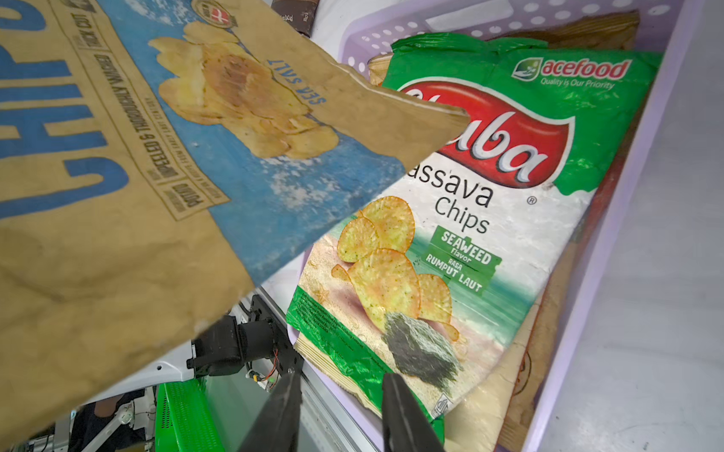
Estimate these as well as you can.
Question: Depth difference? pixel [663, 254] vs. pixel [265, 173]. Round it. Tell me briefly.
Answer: Close to 0.08 m.

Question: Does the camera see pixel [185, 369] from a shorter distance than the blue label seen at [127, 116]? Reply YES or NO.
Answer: NO

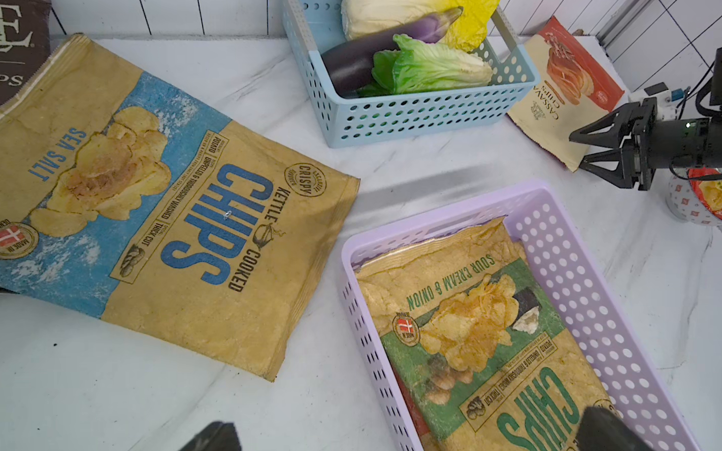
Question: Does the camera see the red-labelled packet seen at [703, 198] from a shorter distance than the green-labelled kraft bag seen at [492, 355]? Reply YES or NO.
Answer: NO

